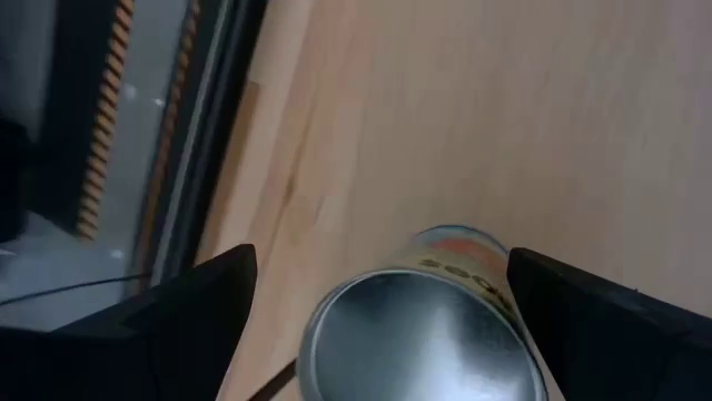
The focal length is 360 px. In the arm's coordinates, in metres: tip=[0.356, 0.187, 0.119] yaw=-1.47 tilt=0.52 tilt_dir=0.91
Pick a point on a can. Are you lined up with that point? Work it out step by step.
Can: at (421, 333)
Spot straight below the gripper: (392, 266)
Error right in the image: about 0.008 m
Error up in the image: about -0.022 m
Image right, in the arm's axes = (cos(yaw), sin(yaw)) = (cos(-1.47), sin(-1.47)) = (0.101, -0.995)
Image up, in the arm's axes = (-sin(yaw), cos(yaw)) = (0.995, 0.101)
Move = error right * image right + error up * image up = 0.008 * (0.101, -0.995) + (-0.022) * (0.995, 0.101) = (-0.021, -0.010) m
Target = tip + move = (0.356, 0.187) + (-0.021, -0.010) = (0.335, 0.177) m
Distance to move = sqrt((-0.021)^2 + (-0.010)^2) = 0.023 m
Lined up (within 0.02 m)? 0.023 >= 0.02, so no
